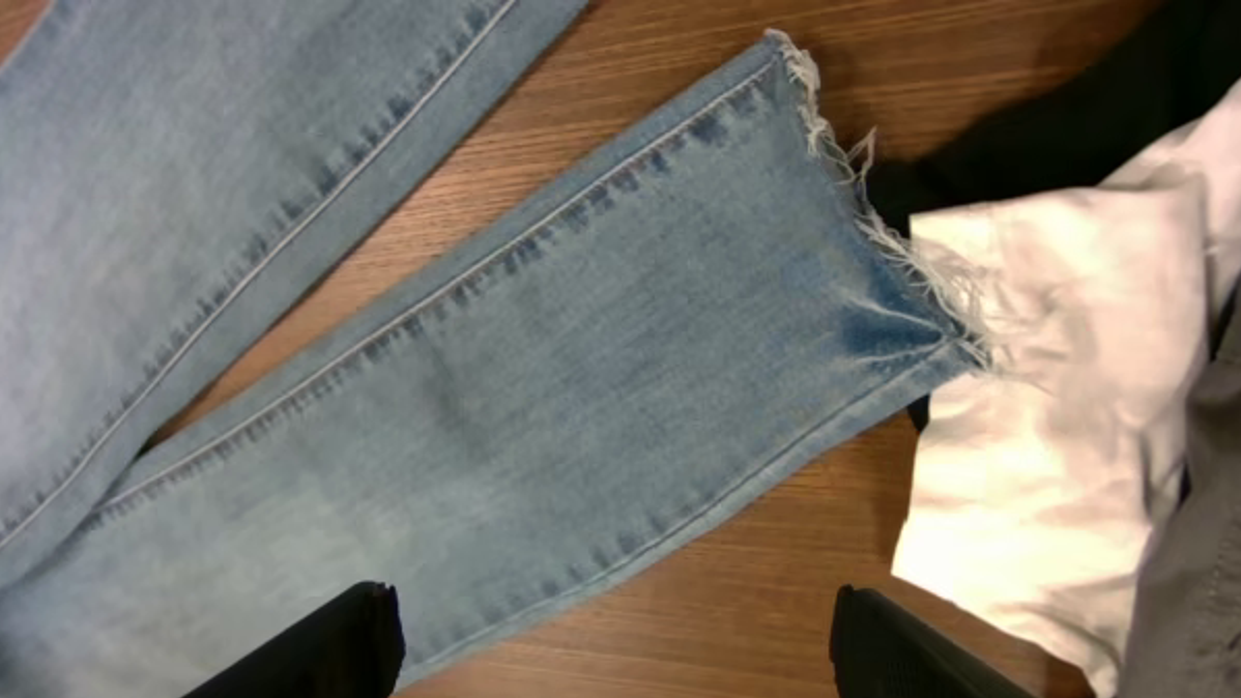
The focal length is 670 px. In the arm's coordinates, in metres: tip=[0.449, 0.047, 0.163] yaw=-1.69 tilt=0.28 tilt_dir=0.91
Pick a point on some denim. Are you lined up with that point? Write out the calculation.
Denim: pixel (199, 135)
Spot straight below the gripper: (728, 340)
Gap right in the picture ≈ -0.234 m
Gap up in the picture ≈ 0.077 m
Picture right, in the arm's axes = (cos(yaw), sin(yaw)) = (cos(-1.69), sin(-1.69)) = (-0.119, -0.993)
Picture up, in the arm's axes = (-sin(yaw), cos(yaw)) = (0.993, -0.119)
Move = gap right × picture right + gap up × picture up = -0.234 × (-0.119, -0.993) + 0.077 × (0.993, -0.119) = (0.104, 0.223) m
Goal = tip + move = (0.449, 0.047) + (0.104, 0.223) = (0.553, 0.270) m
Distance to move = √(0.104² + 0.223²) = 0.246 m
Lined up (within 0.02 m)? 0.246 ≥ 0.02, so no
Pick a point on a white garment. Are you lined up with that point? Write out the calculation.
White garment: pixel (1099, 268)
Spot straight below the gripper: (728, 340)
Gap right in the picture ≈ 0.110 m
Gap up in the picture ≈ 0.035 m
Picture right, in the arm's axes = (cos(yaw), sin(yaw)) = (cos(-1.69), sin(-1.69)) = (-0.119, -0.993)
Picture up, in the arm's axes = (-sin(yaw), cos(yaw)) = (0.993, -0.119)
Move = gap right × picture right + gap up × picture up = 0.110 × (-0.119, -0.993) + 0.035 × (0.993, -0.119) = (0.022, -0.113) m
Goal = tip + move = (0.449, 0.047) + (0.022, -0.113) = (0.471, -0.066) m
Distance to move = √(0.022² + (-0.113)²) = 0.115 m
Lined up (within 0.02 m)? 0.115 ≥ 0.02, so no
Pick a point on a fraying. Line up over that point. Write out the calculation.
Fraying: pixel (941, 276)
Spot straight below the gripper: (728, 340)
Gap right in the picture ≈ 0.067 m
Gap up in the picture ≈ 0.030 m
Picture right, in the arm's axes = (cos(yaw), sin(yaw)) = (cos(-1.69), sin(-1.69)) = (-0.119, -0.993)
Picture up, in the arm's axes = (-sin(yaw), cos(yaw)) = (0.993, -0.119)
Move = gap right × picture right + gap up × picture up = 0.067 × (-0.119, -0.993) + 0.030 × (0.993, -0.119) = (0.022, -0.070) m
Goal = tip + move = (0.449, 0.047) + (0.022, -0.070) = (0.471, -0.023) m
Distance to move = √(0.022² + (-0.070)²) = 0.073 m
Already lined up (within 0.02 m)? 0.073 ≥ 0.02, so no
